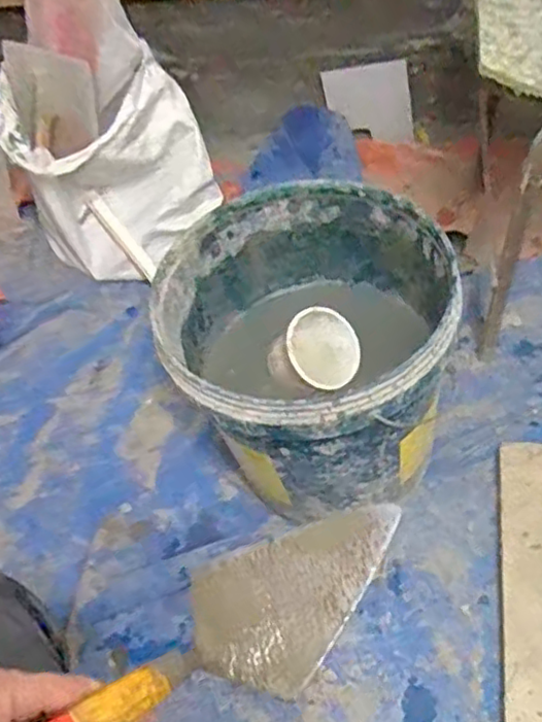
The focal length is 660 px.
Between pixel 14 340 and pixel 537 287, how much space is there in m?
0.841

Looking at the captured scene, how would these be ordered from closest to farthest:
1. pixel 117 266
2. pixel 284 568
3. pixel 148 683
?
pixel 148 683 < pixel 284 568 < pixel 117 266

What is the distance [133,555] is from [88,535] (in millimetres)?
85

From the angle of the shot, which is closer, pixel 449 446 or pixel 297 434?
pixel 297 434

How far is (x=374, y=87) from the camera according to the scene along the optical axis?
1248 mm

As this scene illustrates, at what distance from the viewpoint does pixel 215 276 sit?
796 millimetres

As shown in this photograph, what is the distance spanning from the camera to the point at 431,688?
694 millimetres

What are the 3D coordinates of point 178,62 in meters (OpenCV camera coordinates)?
(-0.141, -0.487, 1.240)

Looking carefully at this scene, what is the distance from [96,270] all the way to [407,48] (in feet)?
2.144

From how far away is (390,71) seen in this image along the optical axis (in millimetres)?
1233

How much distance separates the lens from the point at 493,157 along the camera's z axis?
3.633 ft

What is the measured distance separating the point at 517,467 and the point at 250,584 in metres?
0.506

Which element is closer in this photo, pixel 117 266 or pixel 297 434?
pixel 297 434

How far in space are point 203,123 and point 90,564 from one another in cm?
81.3

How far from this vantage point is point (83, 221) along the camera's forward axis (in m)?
1.167

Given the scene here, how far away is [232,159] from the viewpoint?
1334 millimetres

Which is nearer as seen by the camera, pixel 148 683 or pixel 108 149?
pixel 148 683

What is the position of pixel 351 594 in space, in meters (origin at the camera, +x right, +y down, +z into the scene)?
(0.055, 0.160, 0.432)

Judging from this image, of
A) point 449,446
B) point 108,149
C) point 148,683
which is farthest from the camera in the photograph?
point 108,149

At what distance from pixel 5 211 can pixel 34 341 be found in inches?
13.29

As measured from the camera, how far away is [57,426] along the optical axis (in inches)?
41.10

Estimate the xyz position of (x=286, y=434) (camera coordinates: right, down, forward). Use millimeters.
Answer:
(17, 71, 623)

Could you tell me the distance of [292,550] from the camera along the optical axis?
449 mm
